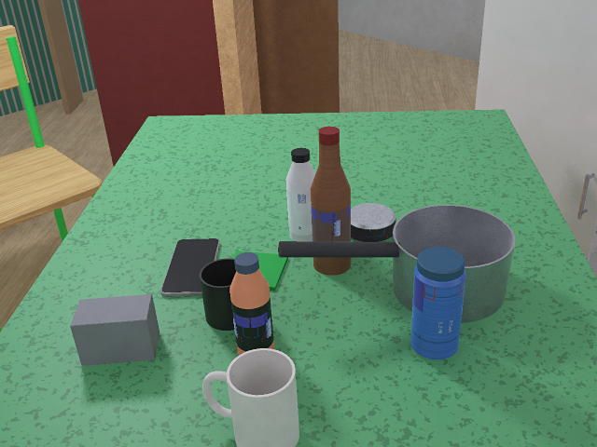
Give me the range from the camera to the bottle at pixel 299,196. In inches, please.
Relative to the camera, the bottle at pixel 299,196 sits at a depth of 41.9 in.

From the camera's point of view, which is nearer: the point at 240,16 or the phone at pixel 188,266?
Of the point at 240,16 and the phone at pixel 188,266, the camera is closer to the phone at pixel 188,266.

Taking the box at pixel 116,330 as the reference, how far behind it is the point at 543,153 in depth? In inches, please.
The depth of the point at 543,153 exceeds that of the box at pixel 116,330 by 33.1 in.

